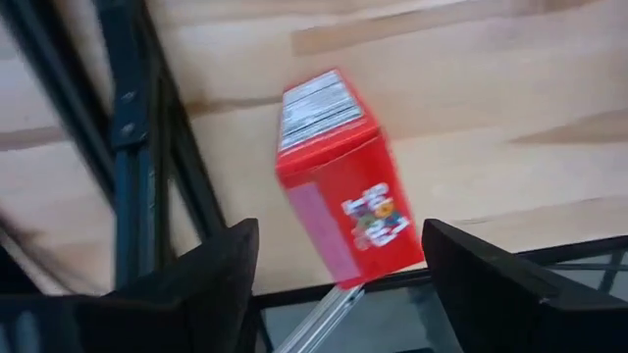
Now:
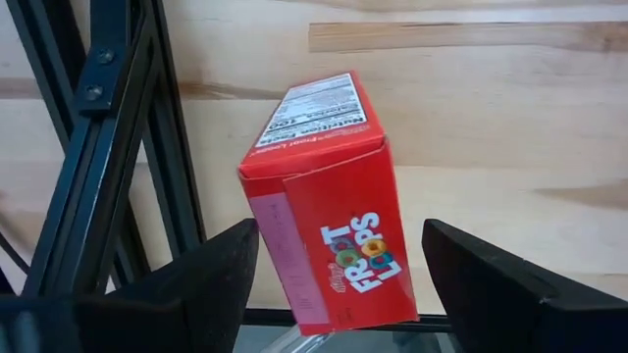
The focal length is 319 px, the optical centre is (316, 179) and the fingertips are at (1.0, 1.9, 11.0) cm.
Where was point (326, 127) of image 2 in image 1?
[333, 125]
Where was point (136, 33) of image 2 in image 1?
[149, 70]
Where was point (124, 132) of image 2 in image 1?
[157, 157]
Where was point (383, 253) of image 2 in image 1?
[392, 213]
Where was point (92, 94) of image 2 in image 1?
[127, 130]
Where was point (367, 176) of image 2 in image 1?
[372, 158]
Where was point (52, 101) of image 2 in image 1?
[80, 142]
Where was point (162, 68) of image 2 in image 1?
[171, 94]
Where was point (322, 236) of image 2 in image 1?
[345, 209]
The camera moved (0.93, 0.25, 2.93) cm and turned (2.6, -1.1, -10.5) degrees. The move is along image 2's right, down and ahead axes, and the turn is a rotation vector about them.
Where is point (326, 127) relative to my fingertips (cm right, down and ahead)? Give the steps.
Same point in image 1: (333, 125)
Lens distortion: small
With the camera's turn undone = (333, 125) rotated by (-2.6, 1.1, 10.5) degrees = (347, 144)
Disparity in x = 347 - 326 = 21 px
Pixels from centre = 347 - 316 = 31 px
Depth = (focal length * move right - pixels from centre * move ahead) / disparity = (319 * 0.93 - 31 * 2.93) / 21 = (296.67 - 90.83) / 21 = 205.84 / 21 = 9.8 cm
Right of the camera = (x - centre x) * depth / focal length = (326 - 316) * 9.8 / 319 = 0.3 cm
Down from the camera = (y - centre y) * depth / focal length = (127 - 179) * 9.8 / 319 = -1.6 cm
From the fingertips = (right, down, depth) - fingertips = (0.3, -1.6, 9.8) - (1.0, 1.9, 11.0) = (-0.7, -3.5, -1.2) cm
Between the fingers? no
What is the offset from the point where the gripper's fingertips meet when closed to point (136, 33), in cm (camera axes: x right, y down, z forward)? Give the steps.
Same point in image 1: (149, 70)
Lens distortion: small
With the camera's turn undone = (149, 70) rotated by (-2.6, 1.1, 10.5) degrees = (180, 60)
Disparity in x = 180 - 136 = 44 px
Pixels from centre = 180 - 316 = -136 px
Depth = (focal length * move right - pixels from centre * move ahead) / disparity = (319 * 0.93 - (-136) * 2.93) / 44 = (296.67 - (-398.48)) / 44 = 695.15 / 44 = 15.8 cm
Right of the camera = (x - centre x) * depth / focal length = (136 - 316) * 15.8 / 319 = -8.9 cm
Down from the camera = (y - centre y) * depth / focal length = (33 - 179) * 15.8 / 319 = -7.2 cm
From the fingertips = (right, down, depth) - fingertips = (-8.9, -7.2, 15.8) - (1.0, 1.9, 11.0) = (-9.9, -9.1, 4.8) cm
Between the fingers? no
